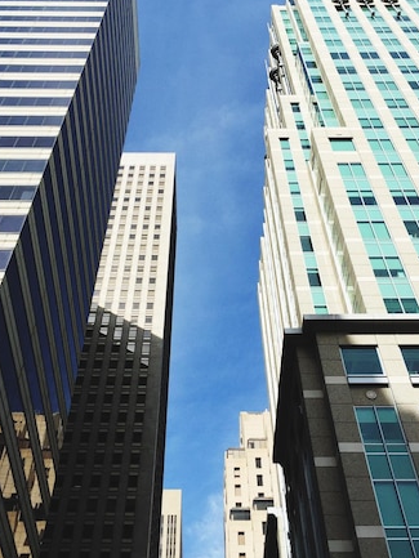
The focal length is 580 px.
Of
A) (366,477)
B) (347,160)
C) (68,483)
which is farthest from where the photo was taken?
(68,483)

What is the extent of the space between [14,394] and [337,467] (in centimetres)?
1814

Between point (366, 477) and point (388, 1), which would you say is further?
point (388, 1)

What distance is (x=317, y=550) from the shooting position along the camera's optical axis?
2931 cm

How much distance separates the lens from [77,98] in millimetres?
48535

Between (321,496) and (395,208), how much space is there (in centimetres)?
2311

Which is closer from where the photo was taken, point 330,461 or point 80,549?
point 330,461

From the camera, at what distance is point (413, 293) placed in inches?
1420

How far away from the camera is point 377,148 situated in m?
48.3

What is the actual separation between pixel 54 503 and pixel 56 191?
42.3m

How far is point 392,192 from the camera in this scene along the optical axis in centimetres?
4391

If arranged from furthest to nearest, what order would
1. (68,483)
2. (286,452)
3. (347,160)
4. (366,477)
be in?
(68,483), (347,160), (286,452), (366,477)

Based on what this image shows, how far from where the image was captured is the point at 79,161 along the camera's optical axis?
4984 centimetres

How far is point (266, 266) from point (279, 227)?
14809mm

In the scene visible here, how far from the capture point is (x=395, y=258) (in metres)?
38.5

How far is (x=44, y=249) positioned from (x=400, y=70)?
4084cm

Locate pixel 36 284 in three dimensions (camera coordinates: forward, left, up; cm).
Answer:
(3751, 1115, -31)

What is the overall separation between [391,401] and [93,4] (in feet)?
181

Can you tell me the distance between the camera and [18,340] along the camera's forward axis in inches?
1332

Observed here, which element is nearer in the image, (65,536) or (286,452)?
(286,452)

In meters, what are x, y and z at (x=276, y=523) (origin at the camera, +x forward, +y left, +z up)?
(52.91, -5.95, -21.74)

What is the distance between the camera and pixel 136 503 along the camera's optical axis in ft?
224

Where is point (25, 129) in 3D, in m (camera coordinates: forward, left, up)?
(43.03, 13.80, 11.21)
